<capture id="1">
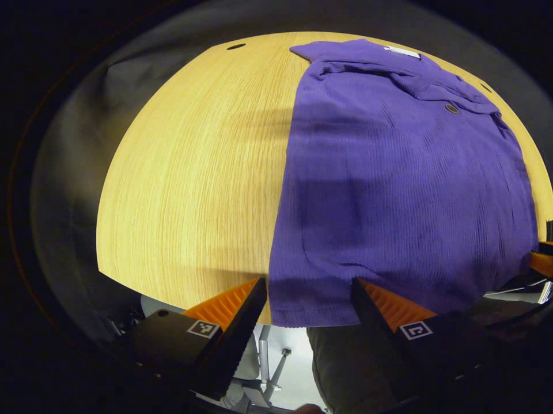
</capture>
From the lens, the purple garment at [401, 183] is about 13.5 cm away.
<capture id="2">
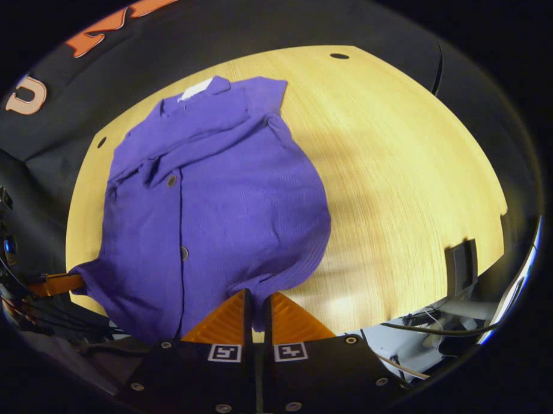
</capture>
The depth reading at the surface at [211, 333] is 7.9 cm.
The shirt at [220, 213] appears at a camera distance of 23.3 cm.
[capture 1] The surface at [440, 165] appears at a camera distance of 12.8 cm.
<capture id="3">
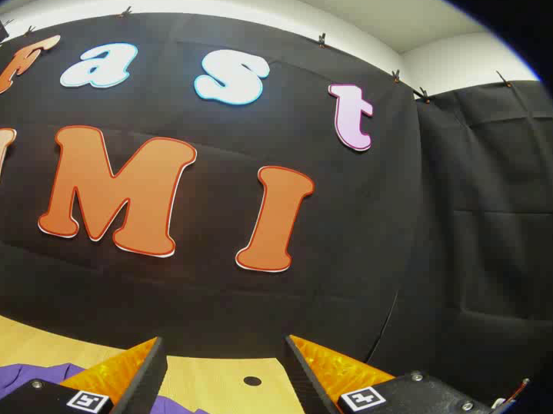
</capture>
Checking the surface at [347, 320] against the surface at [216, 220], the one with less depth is the surface at [216, 220].
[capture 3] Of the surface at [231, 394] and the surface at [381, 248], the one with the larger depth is the surface at [381, 248].
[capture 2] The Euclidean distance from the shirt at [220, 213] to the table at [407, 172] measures 25.5 cm.
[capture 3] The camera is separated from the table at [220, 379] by 52.7 cm.
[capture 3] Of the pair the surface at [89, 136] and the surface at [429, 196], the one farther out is the surface at [429, 196].
